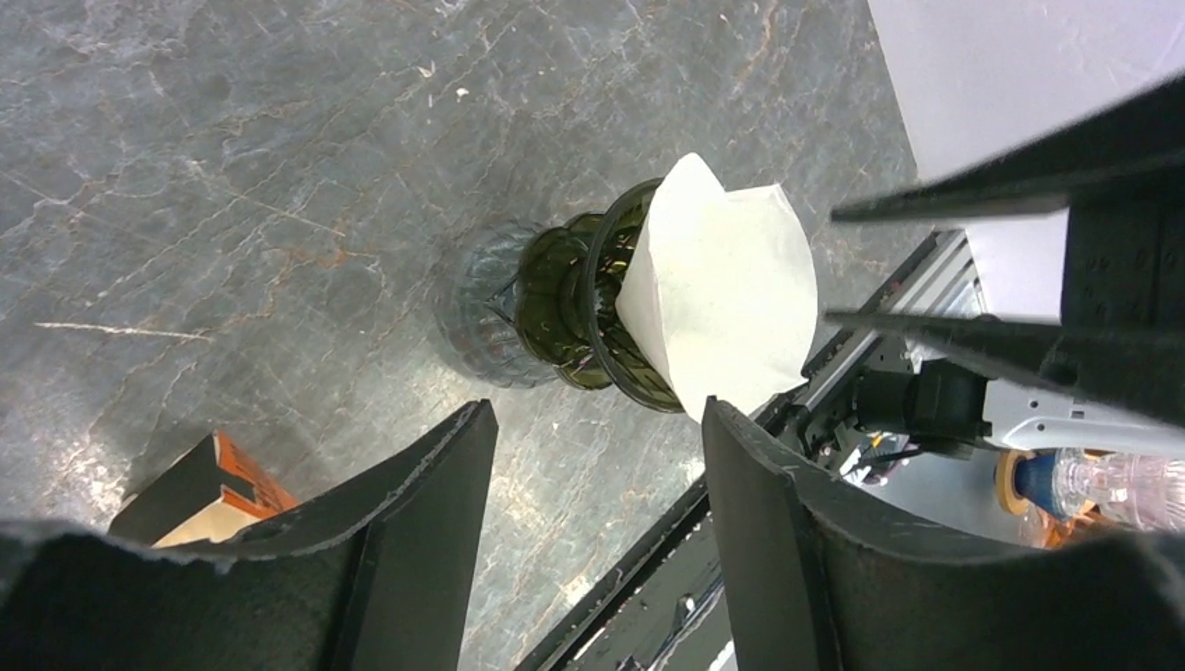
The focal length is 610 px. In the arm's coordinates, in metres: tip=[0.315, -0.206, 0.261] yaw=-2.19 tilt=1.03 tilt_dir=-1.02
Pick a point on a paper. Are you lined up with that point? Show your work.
Paper: pixel (717, 299)
Going straight down, the gripper lands at: (364, 379)
Offset right in the image ~ 0.084 m
Offset up in the image ~ 0.035 m
Image right, in the arm's axes = (cos(yaw), sin(yaw)) = (cos(-2.19), sin(-2.19)) = (-0.580, -0.814)
Image up, in the arm's axes = (-sin(yaw), cos(yaw)) = (0.814, -0.580)
Move = offset right * image right + offset up * image up = 0.084 * (-0.580, -0.814) + 0.035 * (0.814, -0.580) = (-0.020, -0.089) m
New position = tip + move = (0.315, -0.206) + (-0.020, -0.089) = (0.295, -0.295) m
Length of the move = sqrt((-0.020)**2 + (-0.089)**2) = 0.091 m
Lined up (within 0.02 m)? 0.091 >= 0.02, so no
